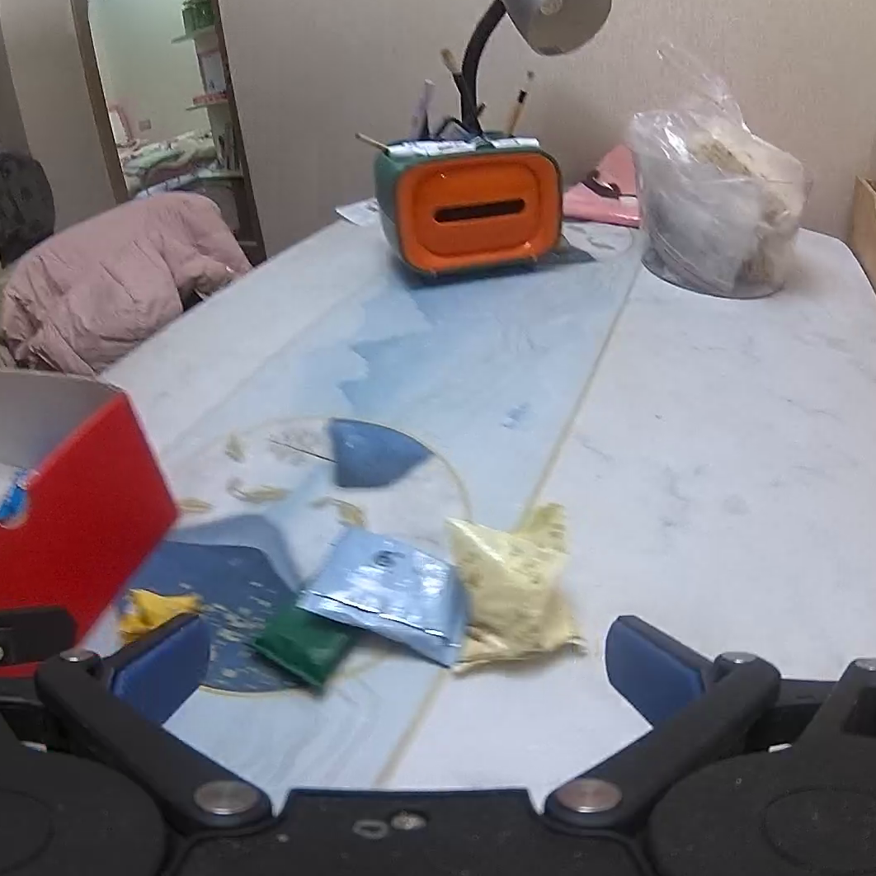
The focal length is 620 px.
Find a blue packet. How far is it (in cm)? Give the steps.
Location: (374, 583)
Opposite edges: (325, 564), (467, 622)
Span in pixels = √((467 - 325)² + (622 - 564)²) = 153 px
Actual span ≈ 8.1 cm
Depth = focal length × actual span / span in pixels = 620 × 8.1 / 153 = 32.8 cm
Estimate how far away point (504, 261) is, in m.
0.639
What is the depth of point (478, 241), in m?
0.627
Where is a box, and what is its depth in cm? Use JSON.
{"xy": [100, 505], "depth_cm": 33.9}
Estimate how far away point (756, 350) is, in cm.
50.4
